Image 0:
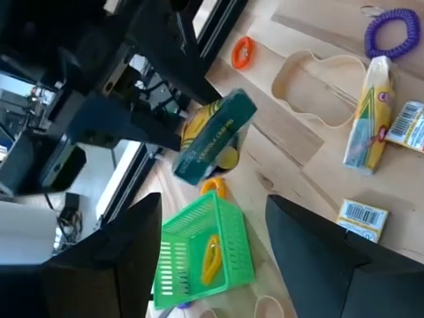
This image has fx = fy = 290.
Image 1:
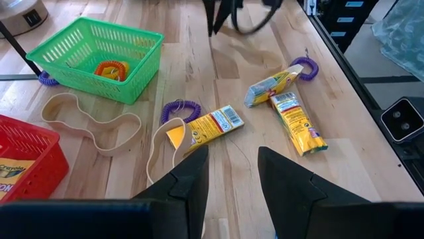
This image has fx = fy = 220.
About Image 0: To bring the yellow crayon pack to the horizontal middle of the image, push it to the left.
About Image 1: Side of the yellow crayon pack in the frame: right.
